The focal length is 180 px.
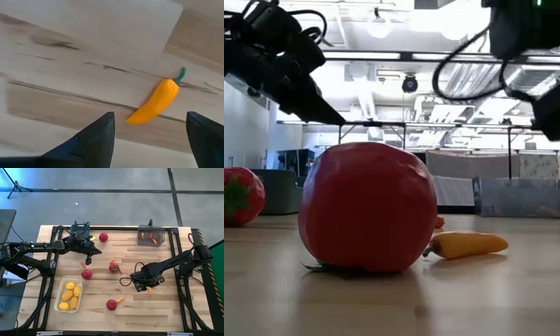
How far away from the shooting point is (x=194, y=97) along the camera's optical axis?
0.144 m

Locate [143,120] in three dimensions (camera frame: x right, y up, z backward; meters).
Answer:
(0.028, -0.033, -0.156)

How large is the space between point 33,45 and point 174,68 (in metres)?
0.100

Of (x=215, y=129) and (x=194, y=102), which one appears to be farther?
(x=194, y=102)

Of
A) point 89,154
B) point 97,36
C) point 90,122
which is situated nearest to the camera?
point 89,154

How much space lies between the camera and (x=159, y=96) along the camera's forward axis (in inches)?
5.35

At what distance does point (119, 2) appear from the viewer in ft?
0.361

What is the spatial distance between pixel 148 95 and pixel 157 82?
0.046ft

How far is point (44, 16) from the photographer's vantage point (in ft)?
0.391

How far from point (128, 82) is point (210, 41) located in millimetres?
66

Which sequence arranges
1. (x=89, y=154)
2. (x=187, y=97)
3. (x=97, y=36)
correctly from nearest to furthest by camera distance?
(x=89, y=154) < (x=97, y=36) < (x=187, y=97)

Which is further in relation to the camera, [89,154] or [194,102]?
[194,102]

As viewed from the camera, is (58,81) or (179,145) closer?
(58,81)

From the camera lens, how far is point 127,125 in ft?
0.553

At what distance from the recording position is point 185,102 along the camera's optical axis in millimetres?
148

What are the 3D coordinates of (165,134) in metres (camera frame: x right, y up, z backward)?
(0.053, -0.050, -0.172)

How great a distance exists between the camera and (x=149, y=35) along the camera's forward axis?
4.68 inches

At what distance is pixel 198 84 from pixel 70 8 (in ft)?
0.352

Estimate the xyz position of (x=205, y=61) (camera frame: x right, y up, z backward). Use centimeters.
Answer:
(6.9, 1.7, -12.6)

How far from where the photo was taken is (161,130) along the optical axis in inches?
6.67

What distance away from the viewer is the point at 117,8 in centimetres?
11.2

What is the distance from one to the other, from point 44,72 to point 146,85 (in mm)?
77

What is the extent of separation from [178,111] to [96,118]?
2.92 inches
